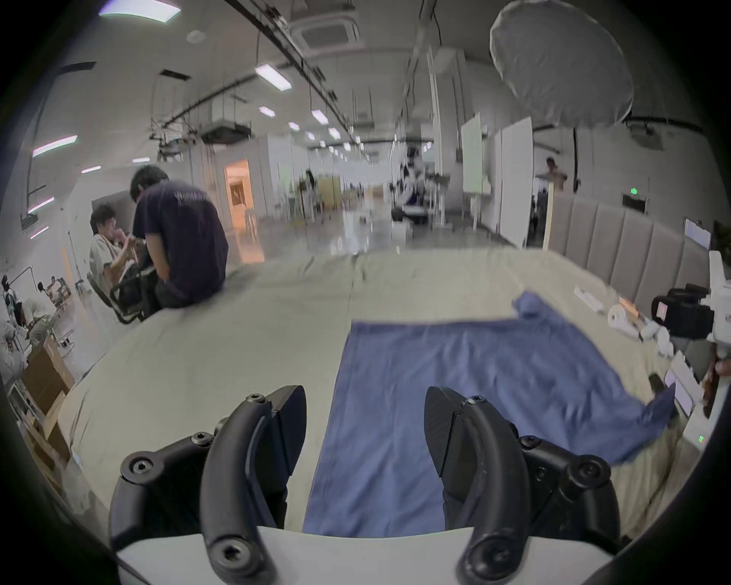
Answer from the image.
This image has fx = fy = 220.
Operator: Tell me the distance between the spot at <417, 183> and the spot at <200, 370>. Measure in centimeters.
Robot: Approx. 414.3 centimeters.
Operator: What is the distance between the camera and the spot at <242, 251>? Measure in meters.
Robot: Approx. 3.709 meters.
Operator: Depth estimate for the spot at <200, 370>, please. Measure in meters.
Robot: Approx. 0.369 meters.
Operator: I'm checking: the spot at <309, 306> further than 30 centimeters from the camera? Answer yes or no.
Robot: Yes.
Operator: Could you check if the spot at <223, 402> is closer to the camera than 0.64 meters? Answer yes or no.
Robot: Yes.
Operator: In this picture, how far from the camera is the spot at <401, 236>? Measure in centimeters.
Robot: Approx. 313.5 centimeters.
